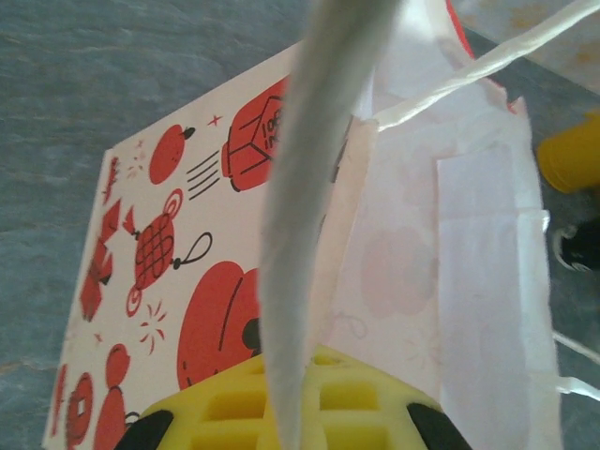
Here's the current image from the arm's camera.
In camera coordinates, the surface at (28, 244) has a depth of 33.1 centimetres.
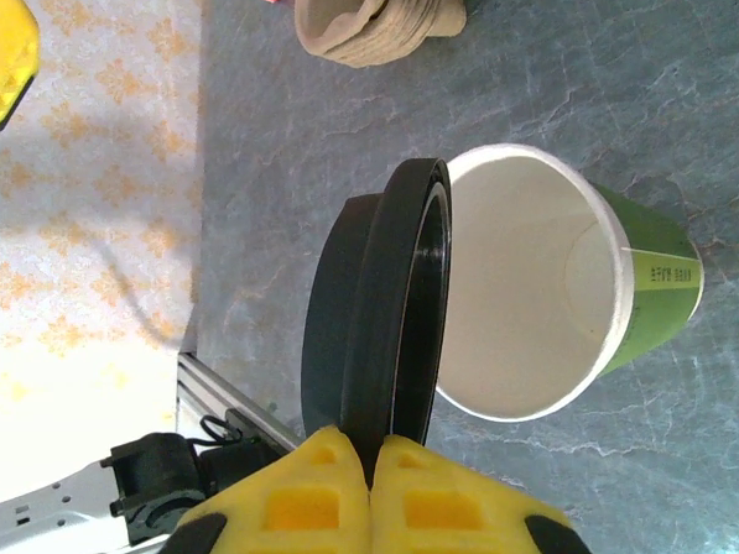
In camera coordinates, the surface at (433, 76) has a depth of 32.4 centimetres.
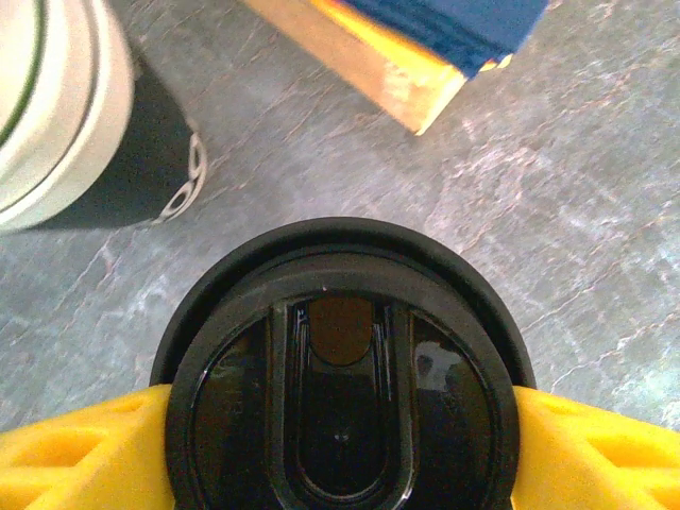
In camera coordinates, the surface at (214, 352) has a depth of 7.8 centimetres.
